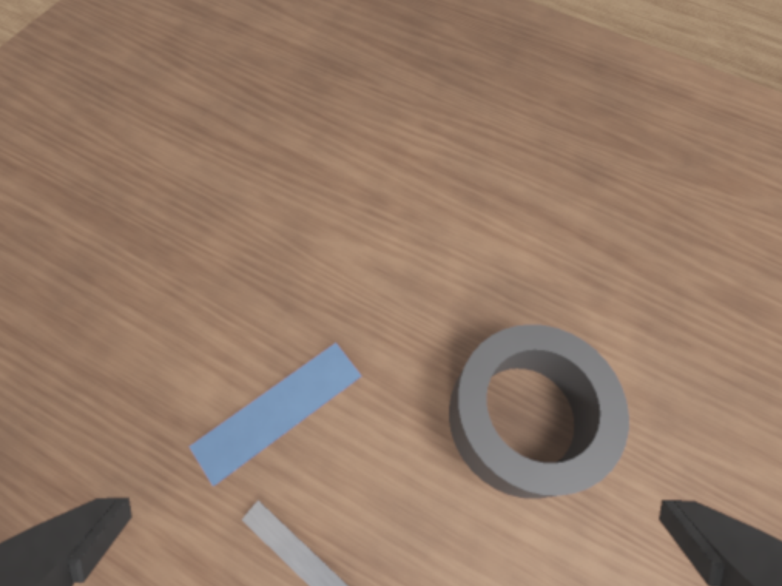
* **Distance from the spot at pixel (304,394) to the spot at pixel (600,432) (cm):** 21
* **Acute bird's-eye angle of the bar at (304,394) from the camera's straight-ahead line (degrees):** 48
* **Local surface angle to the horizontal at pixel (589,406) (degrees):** 90
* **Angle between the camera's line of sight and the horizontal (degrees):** 65
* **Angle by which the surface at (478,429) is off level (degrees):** 0
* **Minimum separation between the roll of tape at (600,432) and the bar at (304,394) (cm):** 7
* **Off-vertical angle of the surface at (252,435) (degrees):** 90
